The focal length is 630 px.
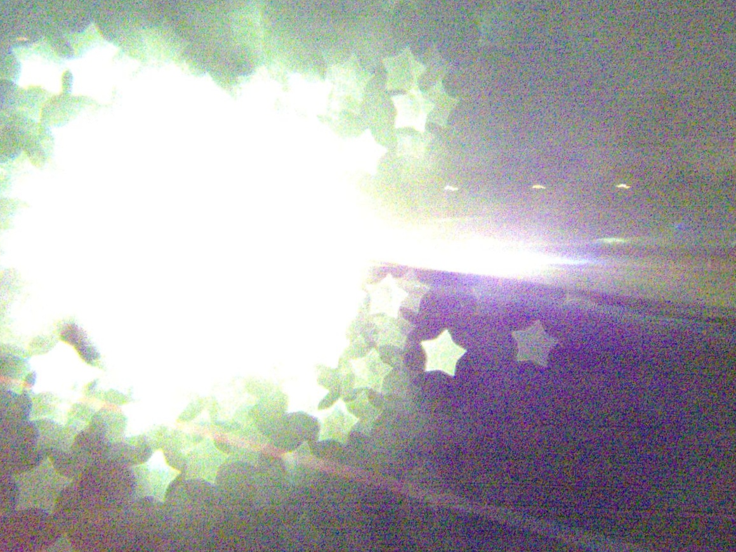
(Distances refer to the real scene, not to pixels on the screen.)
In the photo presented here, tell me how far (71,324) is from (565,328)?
27.5 feet

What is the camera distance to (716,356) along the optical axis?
740 cm

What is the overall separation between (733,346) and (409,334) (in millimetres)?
3951

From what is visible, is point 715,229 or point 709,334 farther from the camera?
point 715,229

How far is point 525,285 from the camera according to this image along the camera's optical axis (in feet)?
36.8

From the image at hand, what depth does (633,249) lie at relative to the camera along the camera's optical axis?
33258mm

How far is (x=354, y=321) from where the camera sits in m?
10.2

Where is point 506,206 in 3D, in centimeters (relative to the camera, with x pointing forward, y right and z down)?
(6643, 1458, -711)

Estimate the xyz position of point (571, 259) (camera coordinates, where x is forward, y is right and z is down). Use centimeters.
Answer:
(3504, 1125, -90)

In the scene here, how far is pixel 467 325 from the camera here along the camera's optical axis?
9.54 metres

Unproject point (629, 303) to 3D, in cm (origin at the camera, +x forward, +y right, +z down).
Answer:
(884, 361, 37)

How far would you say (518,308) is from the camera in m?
11.0

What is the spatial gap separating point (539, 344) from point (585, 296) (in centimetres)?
249

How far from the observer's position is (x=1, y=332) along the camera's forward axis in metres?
9.75

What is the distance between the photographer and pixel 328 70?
1731 mm

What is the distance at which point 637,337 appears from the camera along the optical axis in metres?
8.74

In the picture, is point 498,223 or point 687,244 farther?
point 498,223

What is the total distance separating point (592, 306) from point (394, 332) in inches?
126

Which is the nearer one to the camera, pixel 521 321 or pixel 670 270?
pixel 521 321

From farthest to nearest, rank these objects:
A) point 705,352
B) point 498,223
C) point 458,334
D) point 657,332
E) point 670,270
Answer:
point 498,223 → point 670,270 → point 458,334 → point 657,332 → point 705,352

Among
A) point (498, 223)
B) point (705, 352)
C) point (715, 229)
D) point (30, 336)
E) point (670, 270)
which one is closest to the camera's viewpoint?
point (705, 352)

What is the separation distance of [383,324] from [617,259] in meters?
25.3

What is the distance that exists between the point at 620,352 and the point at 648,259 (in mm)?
24831
